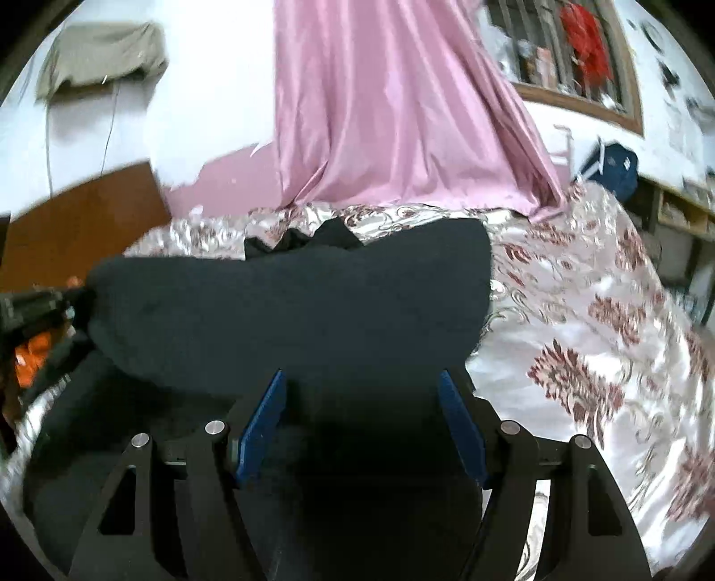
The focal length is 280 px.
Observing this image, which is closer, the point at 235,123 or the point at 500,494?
the point at 500,494

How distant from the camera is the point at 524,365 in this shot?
22.4 centimetres

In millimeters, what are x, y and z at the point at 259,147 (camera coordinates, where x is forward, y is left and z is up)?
(1070, 462, 711)

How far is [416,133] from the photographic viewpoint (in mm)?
880

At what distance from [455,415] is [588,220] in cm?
93.3

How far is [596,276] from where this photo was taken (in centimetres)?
48.0

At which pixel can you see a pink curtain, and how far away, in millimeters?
(393,112), 881 millimeters

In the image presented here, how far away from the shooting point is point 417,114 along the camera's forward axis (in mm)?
821

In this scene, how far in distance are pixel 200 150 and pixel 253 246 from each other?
1.156 metres

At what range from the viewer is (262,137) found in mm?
1044

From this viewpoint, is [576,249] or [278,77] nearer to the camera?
[576,249]

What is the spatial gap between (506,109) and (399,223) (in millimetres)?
581

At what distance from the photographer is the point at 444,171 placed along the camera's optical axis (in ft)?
2.976

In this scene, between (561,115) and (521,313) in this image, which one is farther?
(561,115)

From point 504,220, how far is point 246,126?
1.167m

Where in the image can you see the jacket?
[304,309]

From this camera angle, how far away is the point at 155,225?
1.193 meters

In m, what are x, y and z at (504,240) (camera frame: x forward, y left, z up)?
(0.664, -0.393, 0.166)

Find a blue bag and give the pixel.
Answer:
[610,168]

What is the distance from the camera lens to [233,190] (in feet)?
3.979
